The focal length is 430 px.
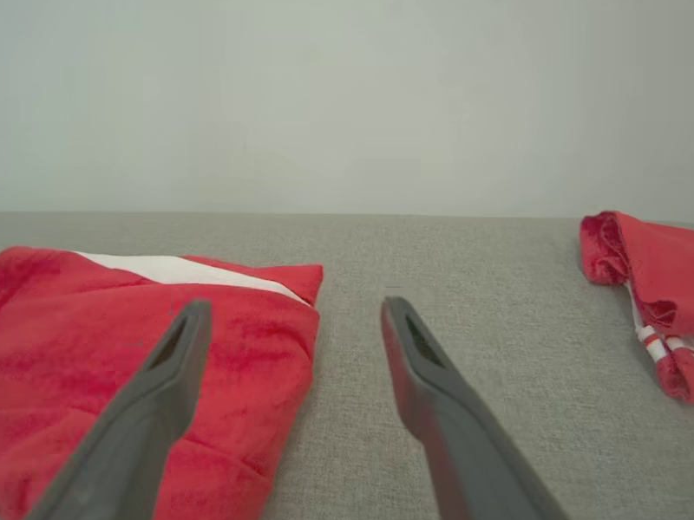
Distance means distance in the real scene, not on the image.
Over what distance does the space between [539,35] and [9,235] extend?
0.573 m

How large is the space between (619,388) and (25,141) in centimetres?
73.4

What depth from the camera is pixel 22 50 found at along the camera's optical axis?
19.98 inches

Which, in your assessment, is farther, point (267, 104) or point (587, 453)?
point (267, 104)

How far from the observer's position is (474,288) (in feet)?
0.977

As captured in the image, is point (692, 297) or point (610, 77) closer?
point (692, 297)

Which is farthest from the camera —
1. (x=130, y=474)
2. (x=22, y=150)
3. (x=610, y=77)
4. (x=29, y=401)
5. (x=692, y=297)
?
(x=22, y=150)

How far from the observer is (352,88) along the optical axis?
19.99 inches

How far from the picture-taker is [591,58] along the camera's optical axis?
47.5 cm

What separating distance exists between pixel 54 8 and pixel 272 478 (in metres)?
0.597

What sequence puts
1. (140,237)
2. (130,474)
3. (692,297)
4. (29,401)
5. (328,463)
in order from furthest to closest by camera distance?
(140,237) → (692,297) → (328,463) → (29,401) → (130,474)

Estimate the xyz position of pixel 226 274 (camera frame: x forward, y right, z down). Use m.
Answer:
(0.201, -0.058, 0.007)

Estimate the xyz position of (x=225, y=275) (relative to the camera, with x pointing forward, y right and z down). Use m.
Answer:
(0.199, -0.058, 0.007)

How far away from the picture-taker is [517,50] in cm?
47.7

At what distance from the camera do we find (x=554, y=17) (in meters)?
0.459

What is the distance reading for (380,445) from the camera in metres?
0.196

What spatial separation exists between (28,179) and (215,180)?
0.992ft

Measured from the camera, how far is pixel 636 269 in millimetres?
272

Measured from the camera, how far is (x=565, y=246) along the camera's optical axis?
0.351 m

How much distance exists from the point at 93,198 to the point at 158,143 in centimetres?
15.0

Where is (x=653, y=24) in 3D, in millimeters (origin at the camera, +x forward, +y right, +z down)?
(456, 313, -242)

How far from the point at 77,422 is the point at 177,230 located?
0.253 metres
